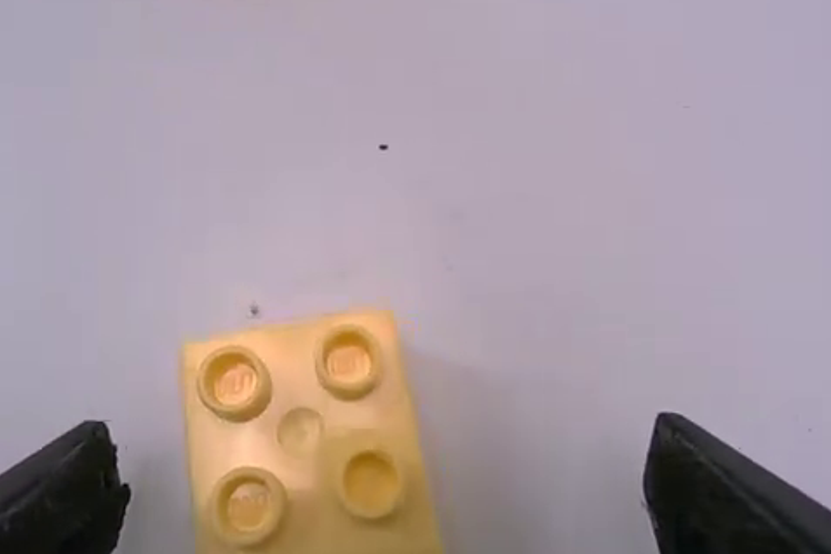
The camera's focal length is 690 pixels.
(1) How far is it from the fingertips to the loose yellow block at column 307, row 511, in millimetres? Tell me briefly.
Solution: Roughly 13 mm.
